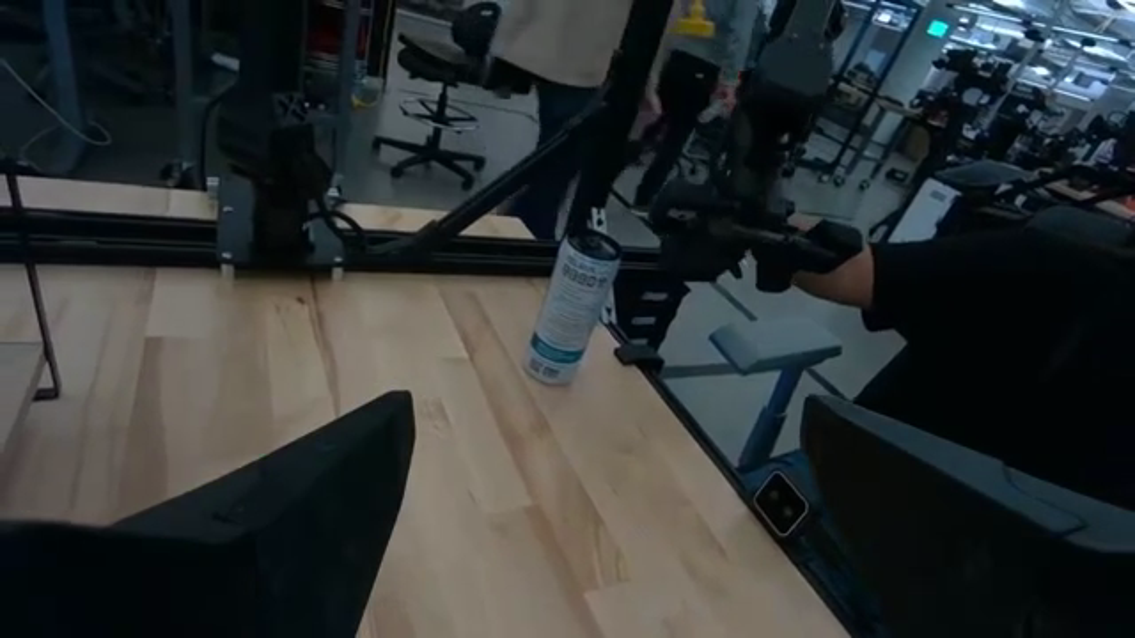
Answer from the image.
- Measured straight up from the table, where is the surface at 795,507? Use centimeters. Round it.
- Its height is 4 cm.
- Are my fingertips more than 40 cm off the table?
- No
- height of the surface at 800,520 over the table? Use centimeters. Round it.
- Its height is 4 cm.
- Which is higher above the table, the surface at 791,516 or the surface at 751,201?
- The surface at 751,201 is higher.
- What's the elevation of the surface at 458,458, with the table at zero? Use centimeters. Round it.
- It's 0 cm up.
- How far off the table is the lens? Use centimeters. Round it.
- It's 36 cm up.
